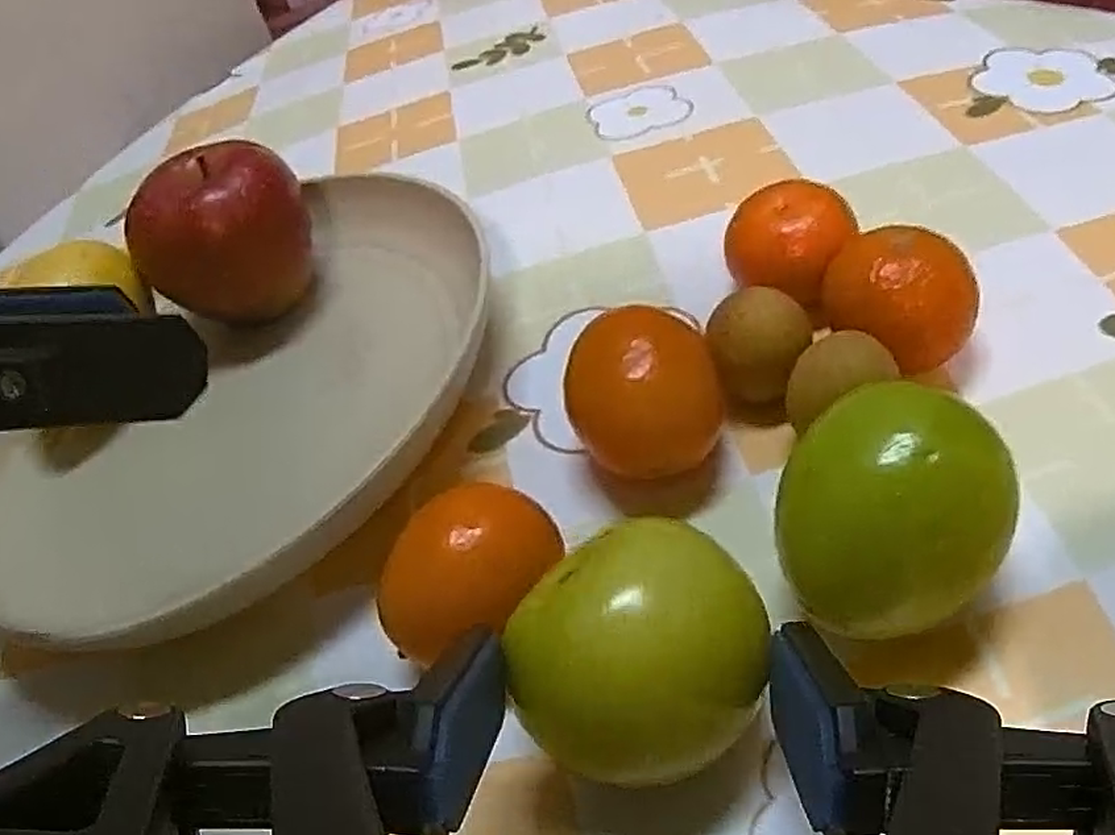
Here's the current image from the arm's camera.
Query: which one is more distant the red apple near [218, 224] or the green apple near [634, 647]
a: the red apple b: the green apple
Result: a
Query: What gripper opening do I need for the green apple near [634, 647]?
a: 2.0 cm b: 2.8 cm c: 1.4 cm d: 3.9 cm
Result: d
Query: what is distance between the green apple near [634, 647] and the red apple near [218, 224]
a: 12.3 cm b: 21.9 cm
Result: b
